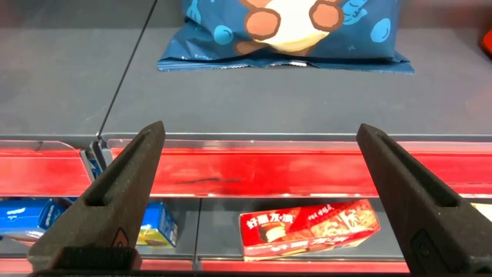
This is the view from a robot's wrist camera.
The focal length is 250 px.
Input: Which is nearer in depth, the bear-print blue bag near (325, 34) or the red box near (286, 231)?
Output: The bear-print blue bag
